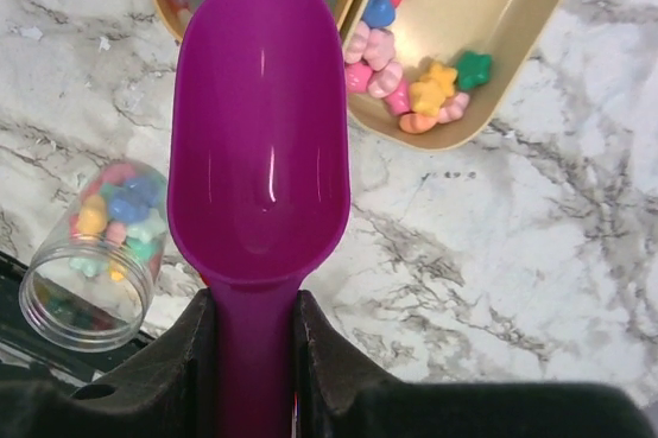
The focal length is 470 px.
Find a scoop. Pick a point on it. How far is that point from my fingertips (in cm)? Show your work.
Where the fingertips would meet: at (263, 299), depth ≈ 14.9 cm
Scoop: at (258, 202), depth ≈ 15.5 cm
Ahead = object depth - fingertip depth = 15.5 - 14.9 = 0.6 cm
Right of the fingertips ≈ -0.2 cm
Down from the fingertips ≈ -3.1 cm
Straight-line distance = √(ahead² + right² + down²) = √(0.6² + (-0.2)² + (-3.1)²) = 3.2 cm
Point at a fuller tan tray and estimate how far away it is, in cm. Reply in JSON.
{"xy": [493, 4], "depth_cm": 27.9}
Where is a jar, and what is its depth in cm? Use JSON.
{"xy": [126, 214], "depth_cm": 27.6}
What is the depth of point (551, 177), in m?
0.35
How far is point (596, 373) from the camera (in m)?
0.47
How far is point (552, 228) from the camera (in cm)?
37.3
